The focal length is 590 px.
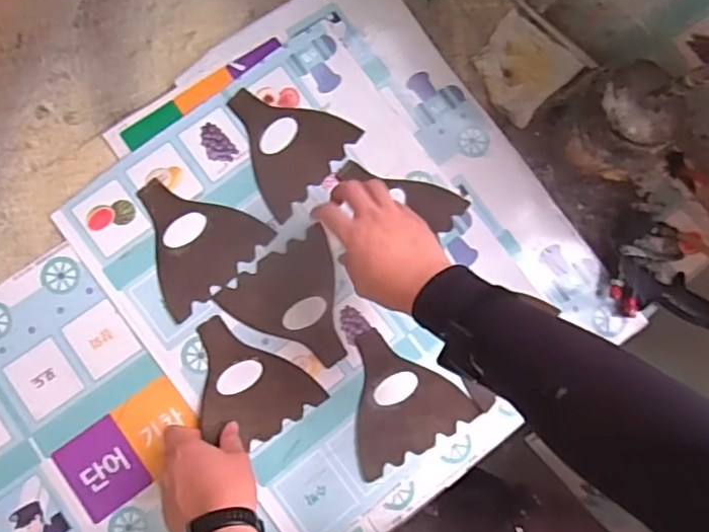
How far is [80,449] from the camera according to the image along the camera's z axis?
599 mm

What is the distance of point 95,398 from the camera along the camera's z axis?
0.60 m

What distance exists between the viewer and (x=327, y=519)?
24.57 inches

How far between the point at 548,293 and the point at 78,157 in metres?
0.54

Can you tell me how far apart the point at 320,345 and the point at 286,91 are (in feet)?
0.93

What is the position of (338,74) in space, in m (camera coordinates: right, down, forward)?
(-0.019, -0.220, 0.662)

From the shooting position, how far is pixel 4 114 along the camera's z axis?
555 mm

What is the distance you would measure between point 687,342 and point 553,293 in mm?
278

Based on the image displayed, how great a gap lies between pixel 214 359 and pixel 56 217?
22.6cm

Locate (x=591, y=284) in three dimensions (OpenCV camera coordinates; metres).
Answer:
(0.263, 0.019, 0.682)

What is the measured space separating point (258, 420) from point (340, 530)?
14.1 centimetres

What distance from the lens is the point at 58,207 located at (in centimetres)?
60.1

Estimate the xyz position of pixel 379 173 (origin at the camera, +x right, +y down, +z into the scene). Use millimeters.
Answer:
(27, -105, 662)

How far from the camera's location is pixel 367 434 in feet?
2.09

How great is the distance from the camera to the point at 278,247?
63.6 centimetres

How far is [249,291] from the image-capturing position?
2.069ft

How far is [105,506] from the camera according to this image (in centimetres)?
59.9

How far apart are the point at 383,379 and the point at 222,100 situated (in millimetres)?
353
